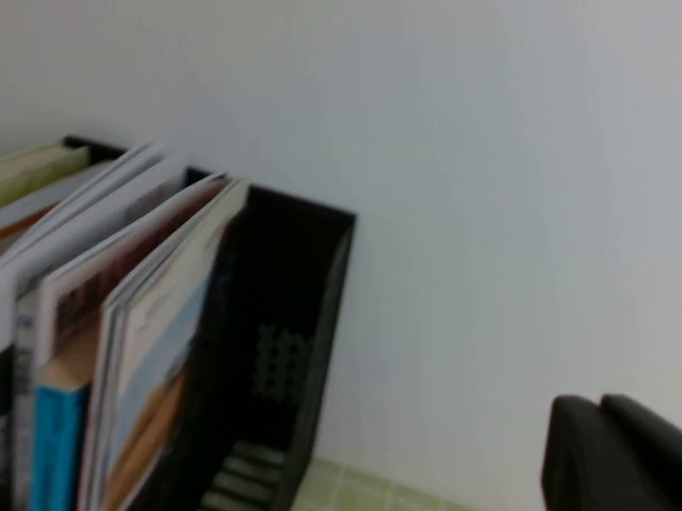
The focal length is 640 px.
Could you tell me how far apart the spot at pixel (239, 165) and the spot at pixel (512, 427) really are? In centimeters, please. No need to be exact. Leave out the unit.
33
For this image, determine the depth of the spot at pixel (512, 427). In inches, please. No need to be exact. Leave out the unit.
23
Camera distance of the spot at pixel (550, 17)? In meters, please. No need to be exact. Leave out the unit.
0.44
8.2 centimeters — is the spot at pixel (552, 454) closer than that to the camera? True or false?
false
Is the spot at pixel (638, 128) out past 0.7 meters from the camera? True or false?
false
